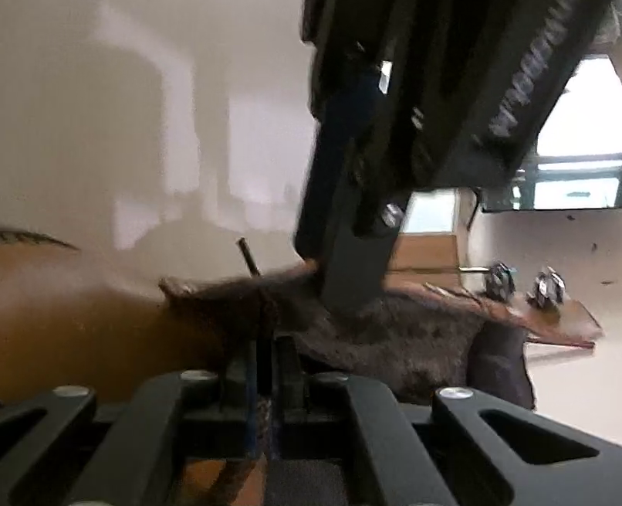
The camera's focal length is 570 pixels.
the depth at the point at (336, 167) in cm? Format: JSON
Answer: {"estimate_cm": 15.0}
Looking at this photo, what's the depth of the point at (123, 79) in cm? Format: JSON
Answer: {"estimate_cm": 24.3}
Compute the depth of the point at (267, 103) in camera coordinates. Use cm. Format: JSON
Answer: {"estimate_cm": 39.6}
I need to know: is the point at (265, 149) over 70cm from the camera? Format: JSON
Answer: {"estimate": false}
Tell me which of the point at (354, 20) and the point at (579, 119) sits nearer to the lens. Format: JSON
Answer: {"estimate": "point at (354, 20)"}
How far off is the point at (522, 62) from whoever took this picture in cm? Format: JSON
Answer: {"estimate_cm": 8.2}
